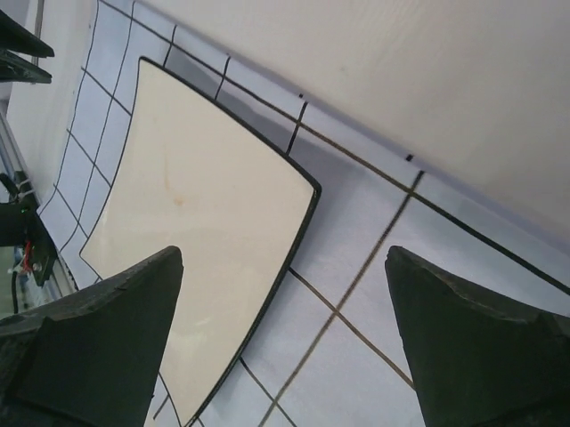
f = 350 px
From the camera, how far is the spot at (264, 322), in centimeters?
approx. 24.0 cm

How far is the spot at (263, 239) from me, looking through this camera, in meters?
approx. 0.236 m

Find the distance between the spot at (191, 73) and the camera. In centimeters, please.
approx. 29.2 cm

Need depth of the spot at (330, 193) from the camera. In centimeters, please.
approx. 21.0 cm

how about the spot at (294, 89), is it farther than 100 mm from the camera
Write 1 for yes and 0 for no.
1

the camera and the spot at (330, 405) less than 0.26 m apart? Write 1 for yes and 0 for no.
1

